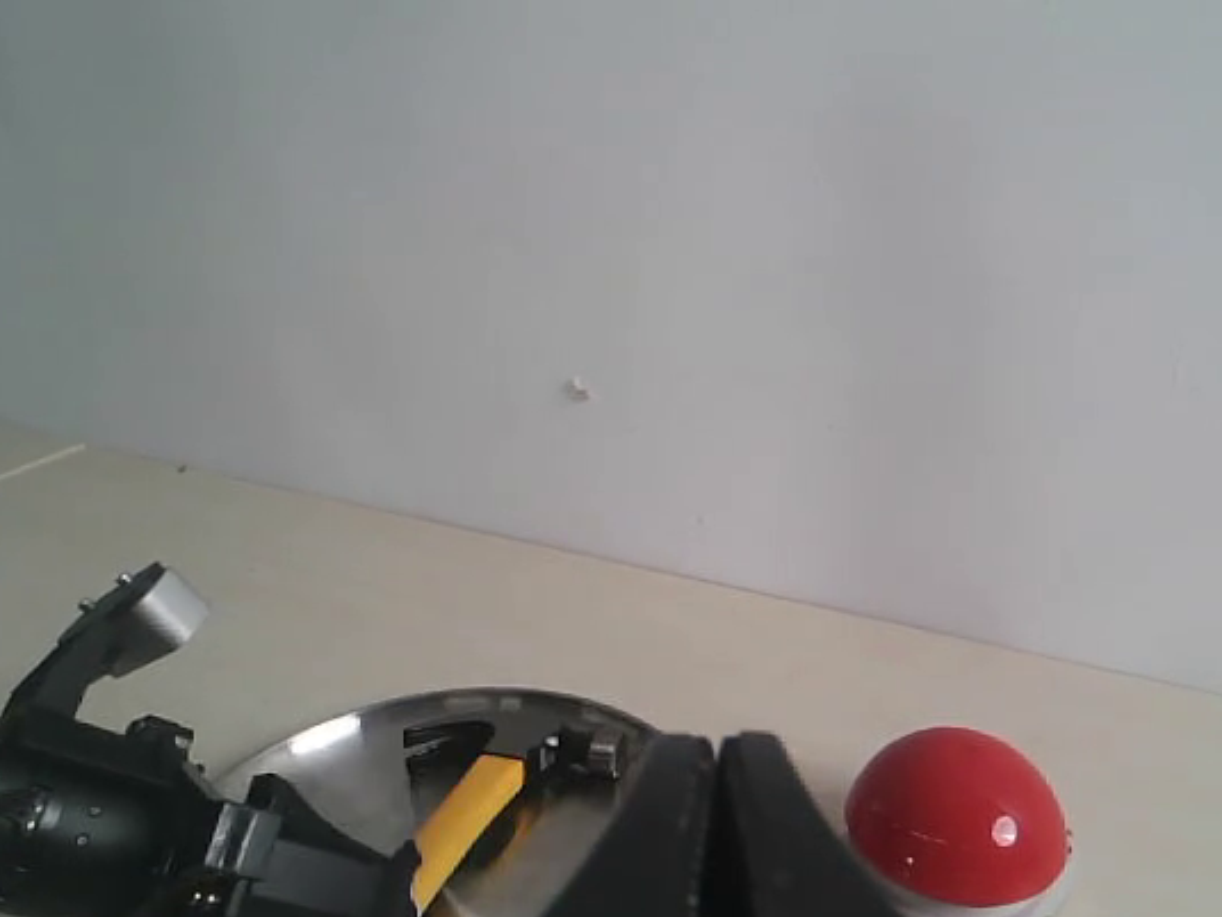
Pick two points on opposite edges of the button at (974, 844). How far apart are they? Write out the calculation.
True size ≈ 9.6 cm
Edges: (876, 756), (1052, 915)
Size in the image = √((1052 - 876)² + (915 - 756)²) = 237 px
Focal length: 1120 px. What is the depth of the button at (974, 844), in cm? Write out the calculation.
Depth = focal length · true size / size in the image = 1120 · 9.6 / 237 = 45.4 cm
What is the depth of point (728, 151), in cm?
62.2
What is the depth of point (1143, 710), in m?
0.626
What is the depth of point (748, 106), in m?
0.605
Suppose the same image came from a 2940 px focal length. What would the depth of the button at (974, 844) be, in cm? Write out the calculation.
Depth = focal length · true size / size in the image = 2940 · 9.6 / 237 = 119.1 cm
